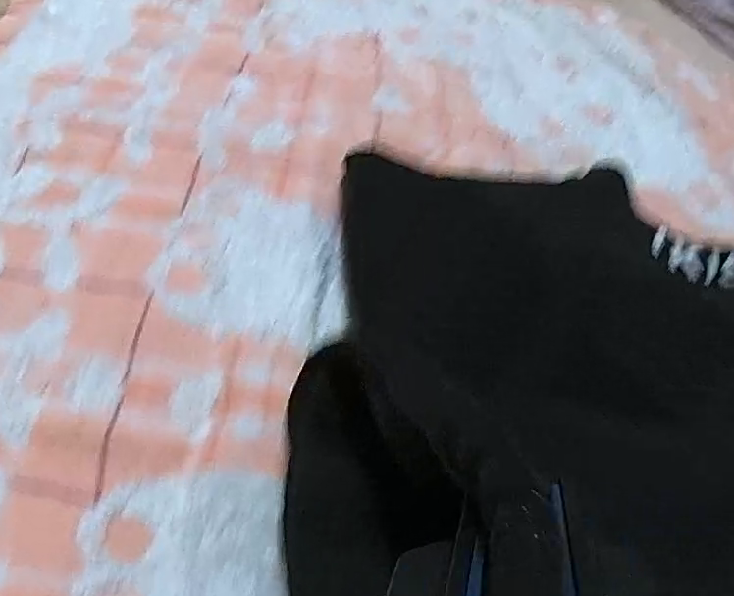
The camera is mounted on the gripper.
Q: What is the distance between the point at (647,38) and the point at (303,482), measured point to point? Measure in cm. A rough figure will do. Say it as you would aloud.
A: fifty-nine centimetres
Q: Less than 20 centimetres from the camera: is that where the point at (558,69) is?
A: no
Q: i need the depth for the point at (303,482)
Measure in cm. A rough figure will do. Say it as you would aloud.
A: eighteen centimetres
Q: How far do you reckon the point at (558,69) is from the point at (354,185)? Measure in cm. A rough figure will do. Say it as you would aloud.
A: twenty-six centimetres
